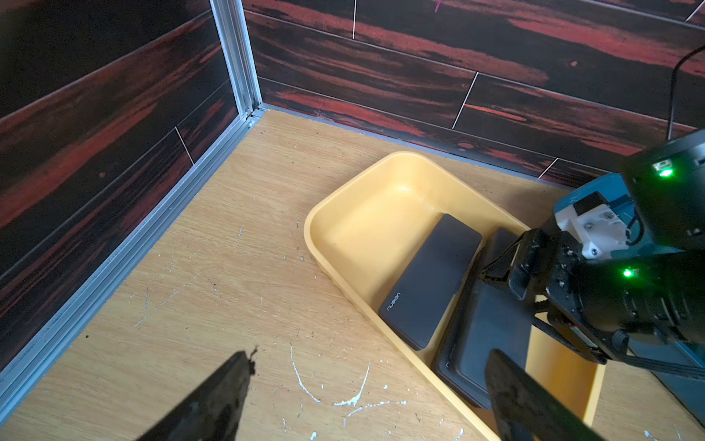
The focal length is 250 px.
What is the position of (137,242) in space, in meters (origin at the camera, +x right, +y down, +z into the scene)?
(-0.326, 0.026, 0.358)

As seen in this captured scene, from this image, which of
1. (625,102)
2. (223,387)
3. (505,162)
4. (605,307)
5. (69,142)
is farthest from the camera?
(505,162)

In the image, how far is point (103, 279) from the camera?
0.321 meters

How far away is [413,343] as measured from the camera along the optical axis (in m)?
0.291

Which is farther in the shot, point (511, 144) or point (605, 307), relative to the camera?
point (511, 144)

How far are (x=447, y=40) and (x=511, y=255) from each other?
334mm

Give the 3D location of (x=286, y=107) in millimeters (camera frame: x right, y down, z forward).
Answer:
(-164, -240, 545)

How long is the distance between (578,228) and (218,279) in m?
0.424

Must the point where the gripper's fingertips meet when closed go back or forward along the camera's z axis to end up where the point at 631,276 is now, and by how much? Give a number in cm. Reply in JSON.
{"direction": "forward", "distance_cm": 6.8}

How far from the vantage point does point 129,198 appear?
368 mm

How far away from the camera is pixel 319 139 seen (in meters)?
0.511

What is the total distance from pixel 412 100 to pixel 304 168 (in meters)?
0.239

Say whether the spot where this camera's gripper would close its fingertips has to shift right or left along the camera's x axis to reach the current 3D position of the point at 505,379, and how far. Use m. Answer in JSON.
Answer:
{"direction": "right", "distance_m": 0.047}

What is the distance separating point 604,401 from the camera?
1.007 feet

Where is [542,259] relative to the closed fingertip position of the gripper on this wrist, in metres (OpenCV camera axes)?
(0.160, -0.020, 0.124)

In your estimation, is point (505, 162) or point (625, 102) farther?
point (505, 162)

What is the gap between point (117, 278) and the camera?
1.040 feet

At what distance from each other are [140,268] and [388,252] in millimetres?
337

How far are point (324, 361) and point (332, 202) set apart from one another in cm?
18.4

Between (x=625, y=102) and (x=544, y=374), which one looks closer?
(x=544, y=374)

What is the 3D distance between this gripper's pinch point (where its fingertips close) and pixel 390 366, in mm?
233

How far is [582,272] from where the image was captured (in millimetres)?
196

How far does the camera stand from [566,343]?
0.204m

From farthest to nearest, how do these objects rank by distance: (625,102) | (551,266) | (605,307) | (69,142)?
(625,102), (69,142), (551,266), (605,307)

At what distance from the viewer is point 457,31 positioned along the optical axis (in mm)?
378

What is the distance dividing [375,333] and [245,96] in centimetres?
51.5

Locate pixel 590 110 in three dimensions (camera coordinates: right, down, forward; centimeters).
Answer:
(38.9, -18.0, 41.8)
